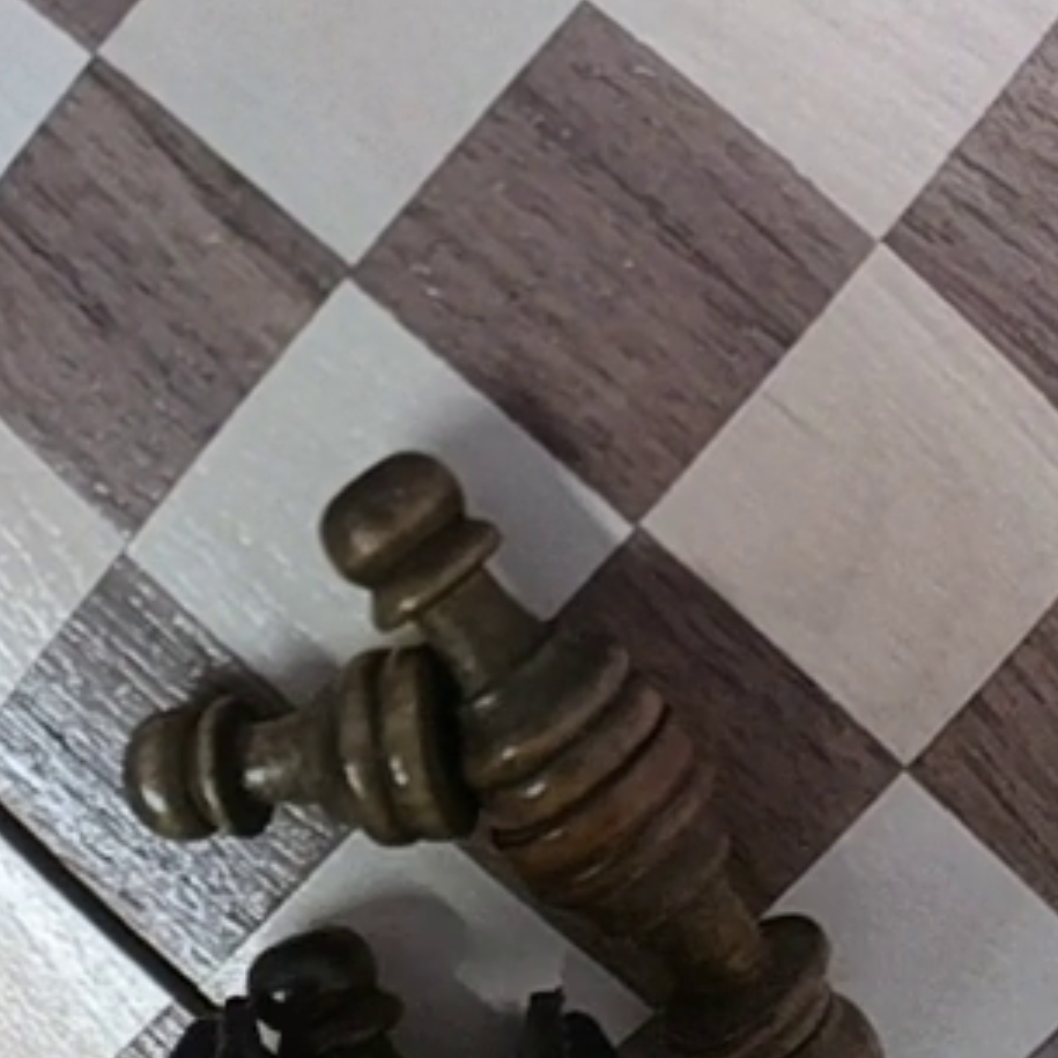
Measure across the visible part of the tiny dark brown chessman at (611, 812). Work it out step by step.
Physical size ~ 1.5 cm
Endpoints: (525, 877), (700, 746)
Apparent size = sqrt((700 - 525)**2 + (877 - 746)**2) = 219 px
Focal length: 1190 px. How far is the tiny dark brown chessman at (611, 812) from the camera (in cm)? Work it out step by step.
Depth = focal length * physical size / apparent size = 1190 * 1.5 / 219 = 8.2 cm
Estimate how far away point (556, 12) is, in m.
0.09
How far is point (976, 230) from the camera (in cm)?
8.6
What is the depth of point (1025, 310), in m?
0.09
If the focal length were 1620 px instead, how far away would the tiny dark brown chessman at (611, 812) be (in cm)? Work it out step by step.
Depth = focal length * physical size / apparent size = 1620 * 1.5 / 219 = 11.1 cm
